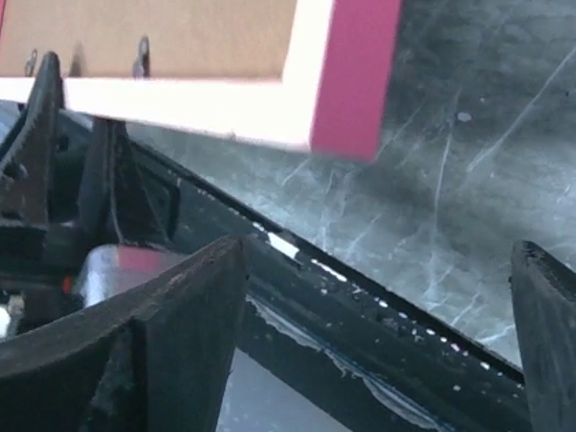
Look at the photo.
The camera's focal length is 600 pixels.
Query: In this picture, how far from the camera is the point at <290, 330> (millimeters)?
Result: About 481 millimeters from the camera.
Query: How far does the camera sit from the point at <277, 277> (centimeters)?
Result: The point at <277, 277> sits about 48.2 centimeters away.
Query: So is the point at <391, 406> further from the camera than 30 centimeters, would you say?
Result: Yes.
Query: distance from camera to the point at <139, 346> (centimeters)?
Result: About 9.3 centimeters from the camera.
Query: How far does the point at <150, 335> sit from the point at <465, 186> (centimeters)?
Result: Estimated: 28.6 centimeters.
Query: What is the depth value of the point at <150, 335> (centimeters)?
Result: The point at <150, 335> sits about 9.6 centimeters away.
